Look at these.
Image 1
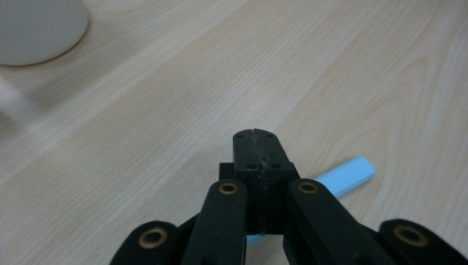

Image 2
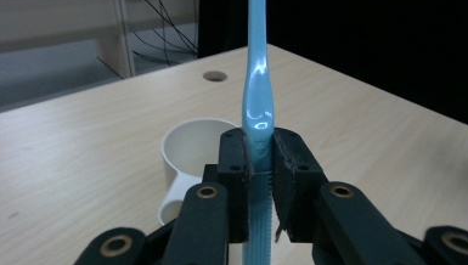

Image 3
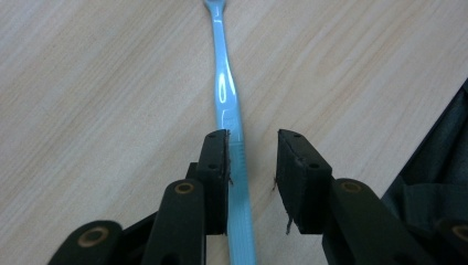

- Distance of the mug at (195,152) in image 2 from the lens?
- Maybe 25.7 cm.
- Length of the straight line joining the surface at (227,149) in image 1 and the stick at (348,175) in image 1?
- My estimate is 6.1 cm.
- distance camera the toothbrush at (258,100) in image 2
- Maybe 9.8 cm.
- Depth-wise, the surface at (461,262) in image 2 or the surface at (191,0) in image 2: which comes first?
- The surface at (461,262) in image 2, I think.
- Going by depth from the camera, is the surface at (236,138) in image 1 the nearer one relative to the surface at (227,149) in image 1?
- Yes
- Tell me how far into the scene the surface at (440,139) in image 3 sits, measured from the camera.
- 24.0 cm, roughly.
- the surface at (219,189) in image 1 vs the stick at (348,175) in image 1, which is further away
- I'd go with the stick at (348,175) in image 1.
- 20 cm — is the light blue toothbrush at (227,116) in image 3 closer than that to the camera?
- Yes
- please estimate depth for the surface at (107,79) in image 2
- 180.1 cm, roughly.
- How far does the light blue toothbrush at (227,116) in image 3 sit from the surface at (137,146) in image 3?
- Roughly 4.8 cm.
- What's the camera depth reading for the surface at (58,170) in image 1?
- 11.4 cm, roughly.
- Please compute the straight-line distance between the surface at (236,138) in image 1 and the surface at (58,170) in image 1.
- I get 8.9 cm.
